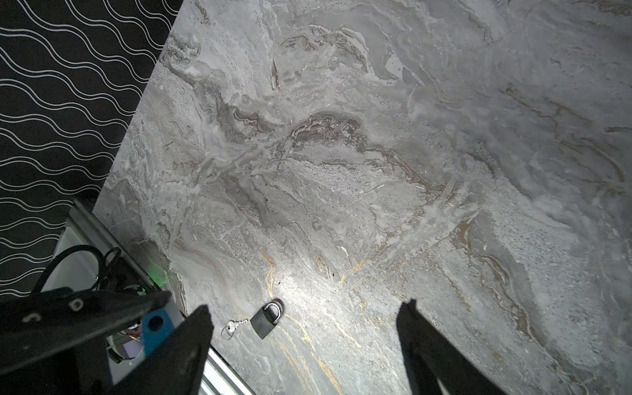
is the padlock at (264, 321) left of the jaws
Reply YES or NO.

YES

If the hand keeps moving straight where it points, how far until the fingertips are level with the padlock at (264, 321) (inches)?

The padlock at (264, 321) is 5.7 in ahead.

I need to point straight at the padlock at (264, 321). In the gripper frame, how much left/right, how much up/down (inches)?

Go 2.2 in left and 8.4 in down.

